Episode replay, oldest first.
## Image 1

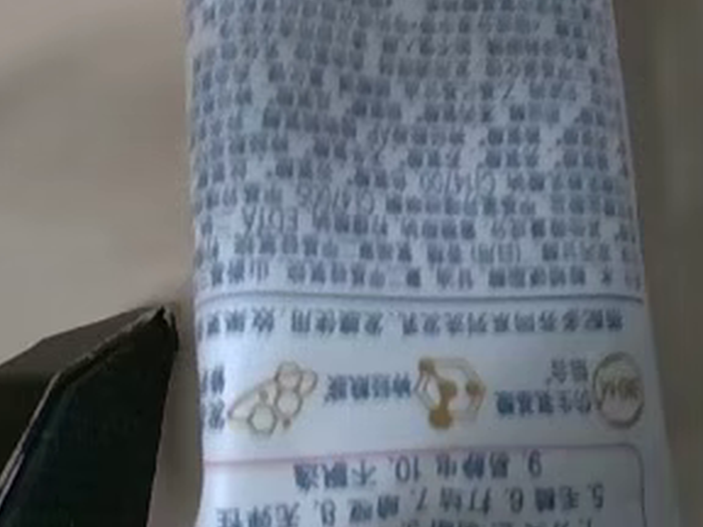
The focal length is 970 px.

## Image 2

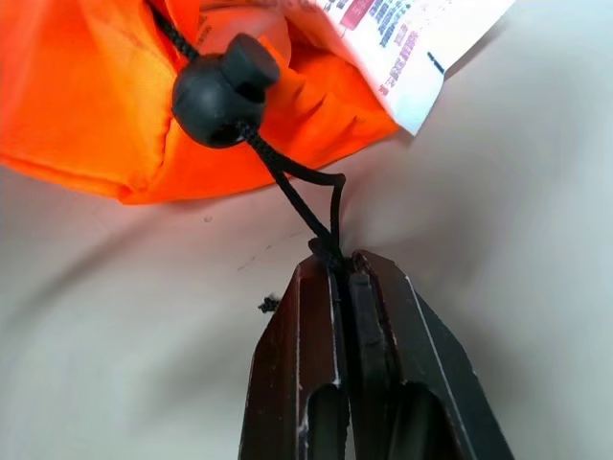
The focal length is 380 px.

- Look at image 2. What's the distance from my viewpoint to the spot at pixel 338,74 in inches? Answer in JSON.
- {"value_in": 4.9}
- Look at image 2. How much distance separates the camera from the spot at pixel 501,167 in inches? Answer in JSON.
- {"value_in": 4.4}
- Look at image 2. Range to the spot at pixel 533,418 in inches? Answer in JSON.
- {"value_in": 3.1}
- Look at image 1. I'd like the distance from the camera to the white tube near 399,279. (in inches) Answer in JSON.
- {"value_in": 3.2}
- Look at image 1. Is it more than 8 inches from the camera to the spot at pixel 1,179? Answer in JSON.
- {"value": false}
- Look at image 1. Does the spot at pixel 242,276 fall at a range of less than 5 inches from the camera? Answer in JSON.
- {"value": true}
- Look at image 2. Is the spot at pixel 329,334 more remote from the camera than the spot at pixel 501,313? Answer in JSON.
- {"value": false}
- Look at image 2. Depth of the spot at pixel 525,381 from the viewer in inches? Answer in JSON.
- {"value_in": 3.3}
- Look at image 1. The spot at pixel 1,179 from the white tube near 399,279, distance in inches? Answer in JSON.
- {"value_in": 2.0}
